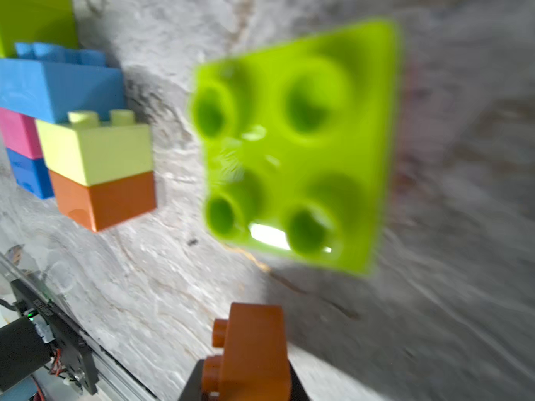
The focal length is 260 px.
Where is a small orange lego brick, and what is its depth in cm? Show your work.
Location: (247, 375)
Edge pixels: (202, 377), (291, 383)
Size in the image = sqrt((291 - 202)^2 + (383 - 377)^2) = 89 px
Physical size ≈ 2.5 cm
Distance from the camera = focal length * physical size / size in the image = 260 * 2.5 / 89 = 7.3 cm
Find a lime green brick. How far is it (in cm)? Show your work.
Location: (96, 152)
Edge pixels: (43, 157), (150, 133)
Size in the image = sqrt((150 - 43)^2 + (157 - 133)^2) = 110 px
Physical size ≈ 4.5 cm
Distance from the camera = focal length * physical size / size in the image = 260 * 4.5 / 110 = 10.6 cm
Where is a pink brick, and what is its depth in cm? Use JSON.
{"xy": [18, 129], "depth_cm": 11.8}
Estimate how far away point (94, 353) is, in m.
0.268
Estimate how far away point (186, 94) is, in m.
0.096
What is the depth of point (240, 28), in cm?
7.7
